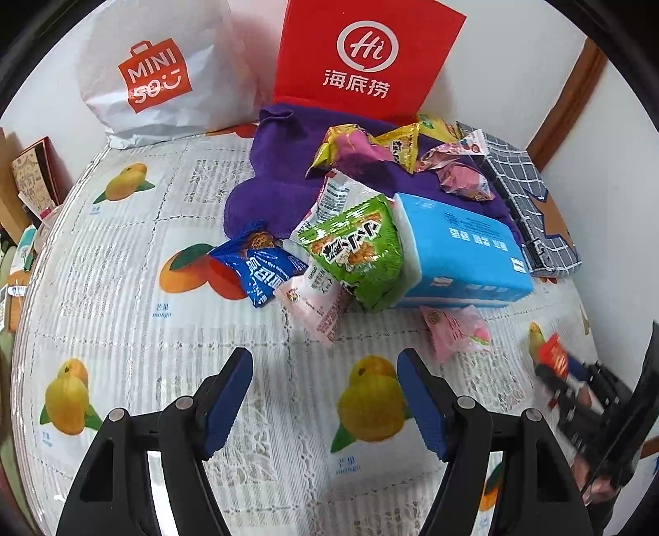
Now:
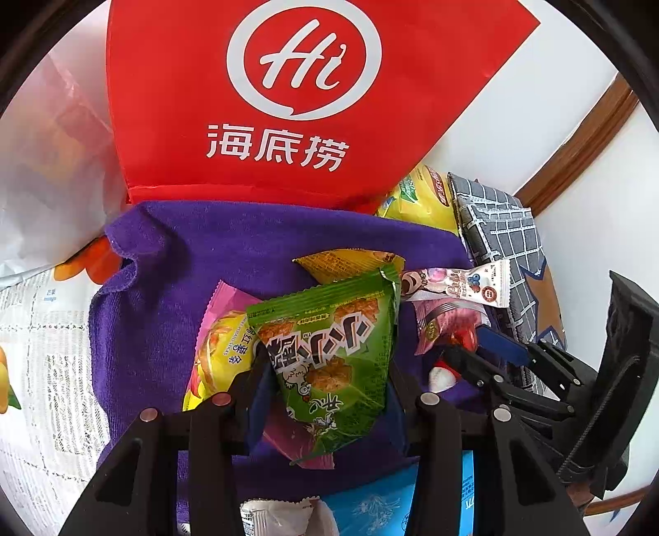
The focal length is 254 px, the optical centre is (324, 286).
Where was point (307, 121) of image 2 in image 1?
[369, 72]
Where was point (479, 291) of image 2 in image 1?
[469, 148]
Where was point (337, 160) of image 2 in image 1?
[384, 92]
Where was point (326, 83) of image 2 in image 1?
[377, 56]
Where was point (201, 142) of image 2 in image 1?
[321, 77]
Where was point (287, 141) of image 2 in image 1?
[361, 81]
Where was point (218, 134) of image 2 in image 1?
[330, 74]
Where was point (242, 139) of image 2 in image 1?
[340, 78]
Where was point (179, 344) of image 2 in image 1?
[303, 156]
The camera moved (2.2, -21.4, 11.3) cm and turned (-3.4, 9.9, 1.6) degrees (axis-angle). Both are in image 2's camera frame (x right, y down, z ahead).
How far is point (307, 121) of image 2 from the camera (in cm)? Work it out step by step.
Same point in image 1: (369, 72)
Lens distortion: too large to triangulate
Depth by eye ~ 13.2 cm
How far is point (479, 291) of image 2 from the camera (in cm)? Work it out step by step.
Same point in image 1: (469, 148)
Lens distortion: too large to triangulate
Depth by eye ~ 17.4 cm
